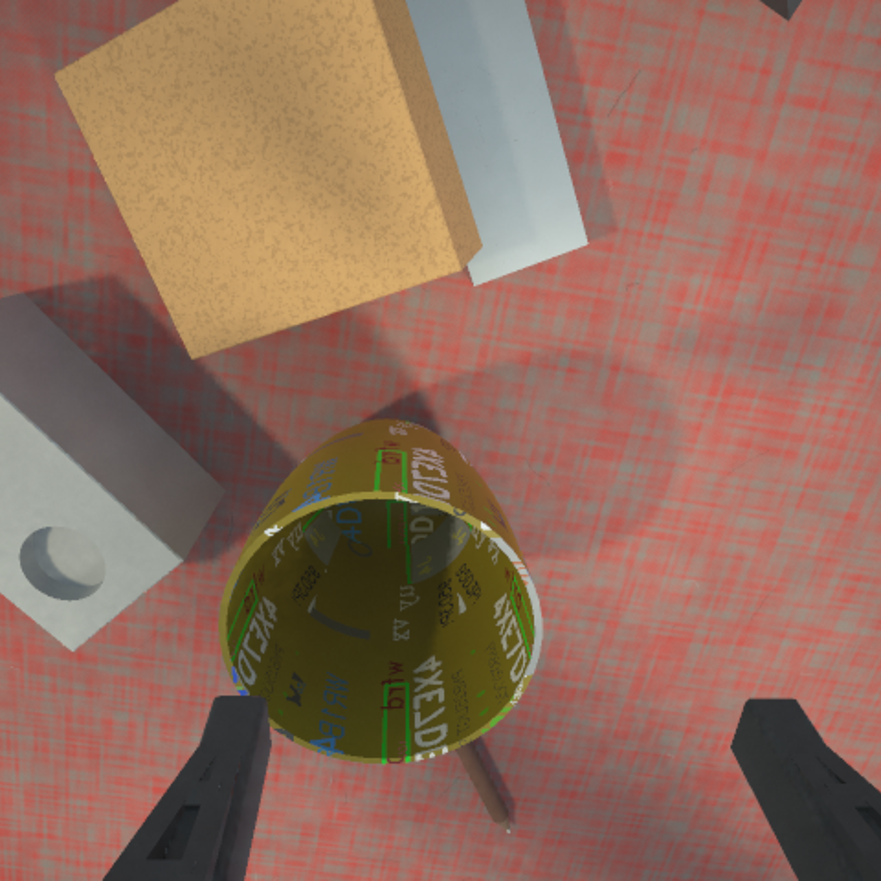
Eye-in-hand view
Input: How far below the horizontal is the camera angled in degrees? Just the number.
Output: 70
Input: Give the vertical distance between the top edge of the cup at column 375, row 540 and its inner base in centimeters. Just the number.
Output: 9.4
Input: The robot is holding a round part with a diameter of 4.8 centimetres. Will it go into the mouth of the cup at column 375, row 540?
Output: yes
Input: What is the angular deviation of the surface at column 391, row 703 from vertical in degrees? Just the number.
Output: 2
